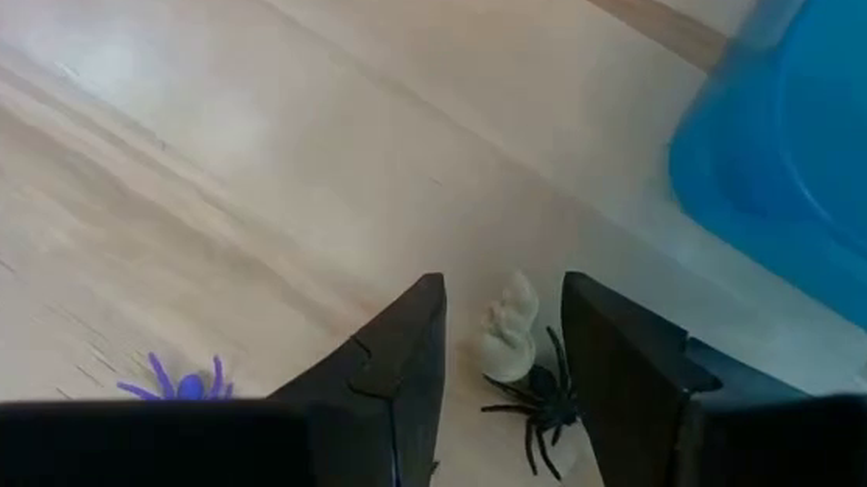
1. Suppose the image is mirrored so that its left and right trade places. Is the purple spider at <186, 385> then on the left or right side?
right
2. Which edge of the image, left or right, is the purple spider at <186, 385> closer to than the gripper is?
left
